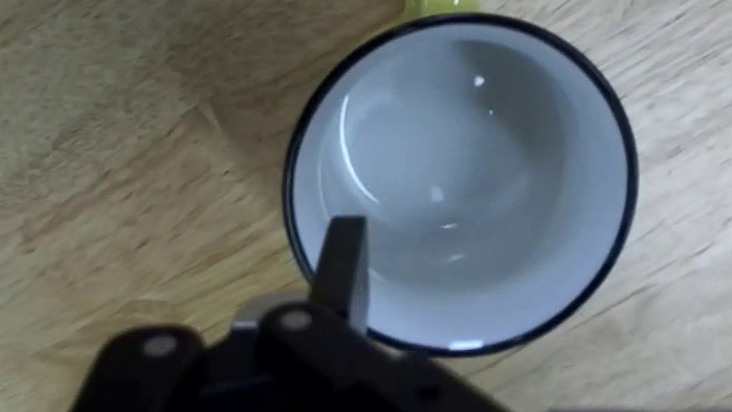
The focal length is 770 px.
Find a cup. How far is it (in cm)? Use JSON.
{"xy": [461, 160], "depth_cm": 28.0}
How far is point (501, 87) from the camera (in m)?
0.267
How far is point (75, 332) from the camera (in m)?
0.296
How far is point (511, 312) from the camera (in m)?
0.225
